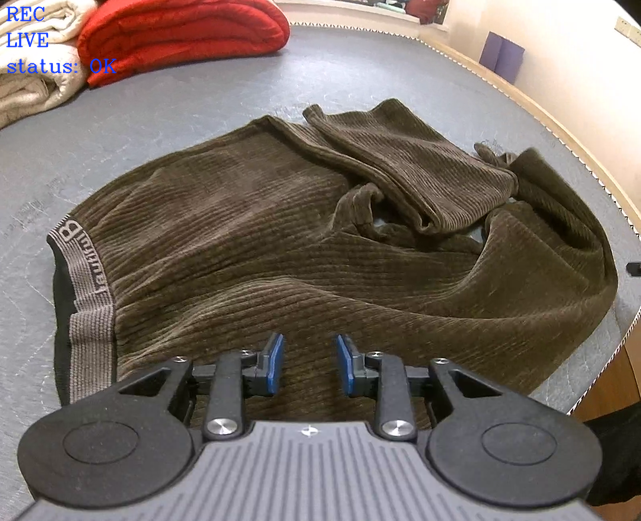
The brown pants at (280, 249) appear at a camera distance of 0.28 m.
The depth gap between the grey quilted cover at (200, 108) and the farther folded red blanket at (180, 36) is 0.08 m.
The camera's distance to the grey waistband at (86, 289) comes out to 0.23 m.
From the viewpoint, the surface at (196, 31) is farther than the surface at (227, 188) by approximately 0.24 m.
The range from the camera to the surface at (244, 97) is 0.52 m.
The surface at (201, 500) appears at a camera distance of 0.04 m.
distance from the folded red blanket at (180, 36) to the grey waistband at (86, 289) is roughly 0.74 m
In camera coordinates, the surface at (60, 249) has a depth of 0.23 m.
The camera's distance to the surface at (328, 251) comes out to 0.28 m.
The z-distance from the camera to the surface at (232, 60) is 0.67 m.
